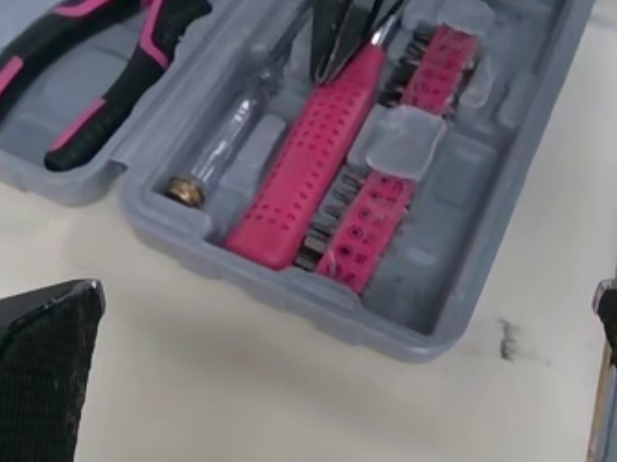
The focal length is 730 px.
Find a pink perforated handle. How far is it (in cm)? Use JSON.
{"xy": [267, 236], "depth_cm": 23.2}
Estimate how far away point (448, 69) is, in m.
0.277
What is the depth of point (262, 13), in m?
0.285
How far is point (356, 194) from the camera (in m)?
0.250
